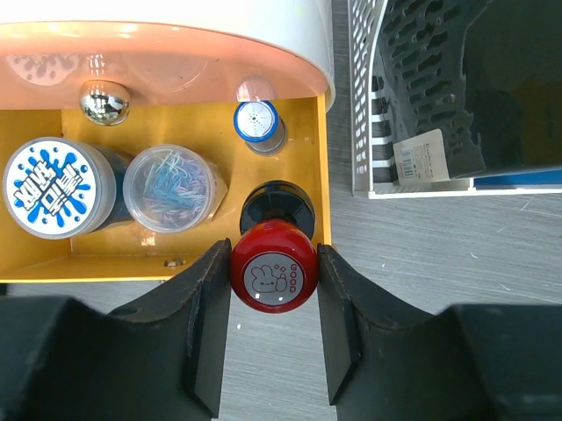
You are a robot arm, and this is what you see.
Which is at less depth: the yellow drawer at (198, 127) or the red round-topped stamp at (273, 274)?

The red round-topped stamp.

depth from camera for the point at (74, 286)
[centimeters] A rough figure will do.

39 cm.

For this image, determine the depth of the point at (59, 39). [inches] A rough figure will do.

5 in.

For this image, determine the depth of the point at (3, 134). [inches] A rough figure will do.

9 in.

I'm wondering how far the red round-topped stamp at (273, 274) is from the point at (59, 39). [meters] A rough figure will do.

0.11 m.

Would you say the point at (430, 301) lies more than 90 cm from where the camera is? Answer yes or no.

No.

